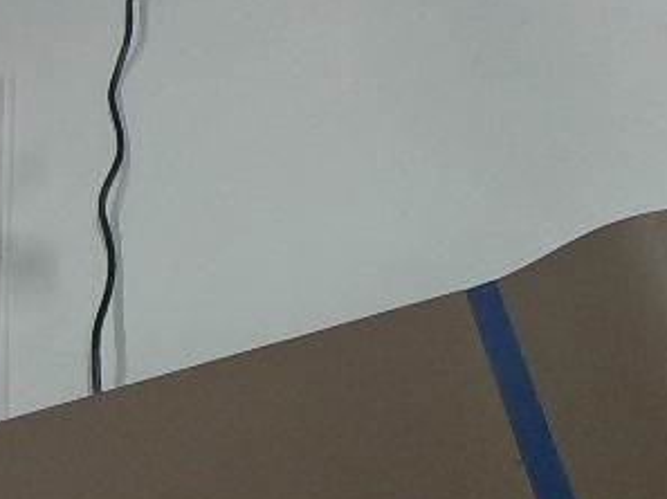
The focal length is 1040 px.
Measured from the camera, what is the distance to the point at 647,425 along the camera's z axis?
28.6cm

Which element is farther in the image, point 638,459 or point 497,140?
point 497,140

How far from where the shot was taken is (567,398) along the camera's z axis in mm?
296

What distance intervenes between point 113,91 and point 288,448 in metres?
0.341

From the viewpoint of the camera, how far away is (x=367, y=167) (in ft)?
1.704

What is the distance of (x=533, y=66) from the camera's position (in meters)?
0.538

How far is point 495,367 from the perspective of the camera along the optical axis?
307 millimetres

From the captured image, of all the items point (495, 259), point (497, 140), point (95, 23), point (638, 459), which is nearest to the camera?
point (638, 459)

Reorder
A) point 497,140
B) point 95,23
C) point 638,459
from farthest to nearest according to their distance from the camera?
point 95,23 > point 497,140 > point 638,459

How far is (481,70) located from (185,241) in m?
0.176

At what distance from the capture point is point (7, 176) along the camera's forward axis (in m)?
0.571

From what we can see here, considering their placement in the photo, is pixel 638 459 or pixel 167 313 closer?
pixel 638 459

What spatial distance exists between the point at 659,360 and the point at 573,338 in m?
0.026

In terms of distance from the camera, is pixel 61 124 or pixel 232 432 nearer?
pixel 232 432

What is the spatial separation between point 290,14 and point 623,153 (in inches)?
8.48

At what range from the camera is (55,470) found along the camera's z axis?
1.054 feet

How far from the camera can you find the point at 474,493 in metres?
0.286

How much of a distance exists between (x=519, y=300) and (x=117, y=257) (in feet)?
0.842

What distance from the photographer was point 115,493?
0.312 metres

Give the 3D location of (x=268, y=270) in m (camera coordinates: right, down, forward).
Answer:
(-0.030, 0.010, 0.492)

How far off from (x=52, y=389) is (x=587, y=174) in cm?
26.4

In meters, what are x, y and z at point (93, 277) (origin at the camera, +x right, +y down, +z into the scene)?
(-0.116, 0.014, 0.513)

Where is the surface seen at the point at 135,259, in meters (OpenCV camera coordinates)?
(-0.095, 0.005, 0.514)
